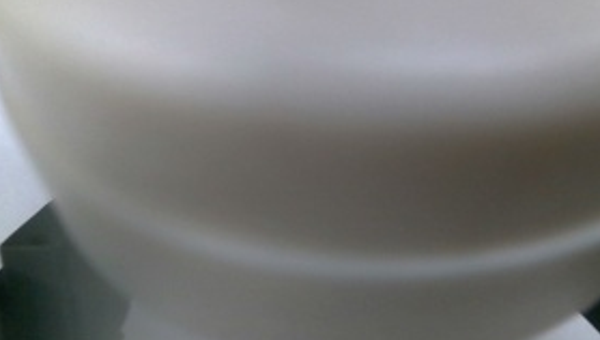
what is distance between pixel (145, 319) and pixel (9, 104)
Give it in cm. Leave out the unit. 13.5
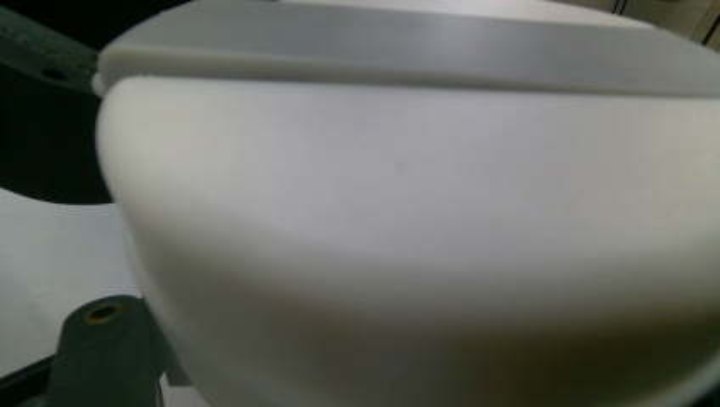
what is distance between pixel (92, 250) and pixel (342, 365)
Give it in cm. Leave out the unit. 17.4
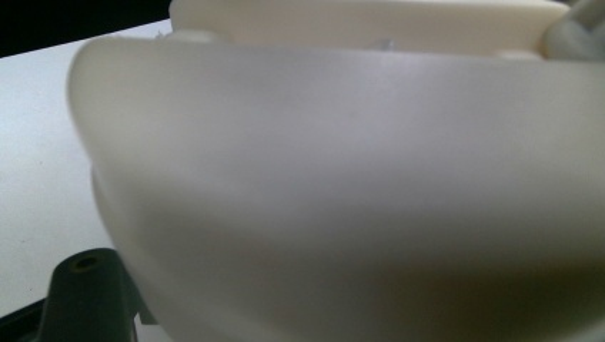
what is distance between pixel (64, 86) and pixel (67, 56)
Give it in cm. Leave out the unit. 7.4
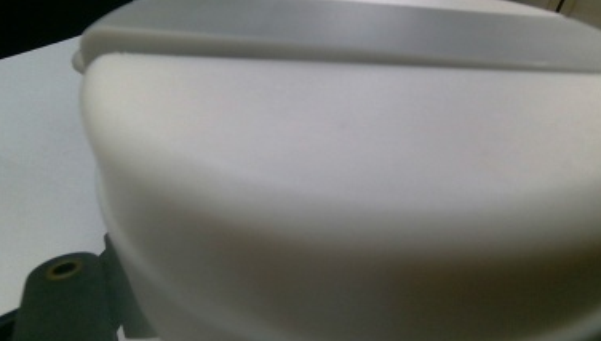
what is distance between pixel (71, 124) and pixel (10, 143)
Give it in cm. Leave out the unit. 3.9
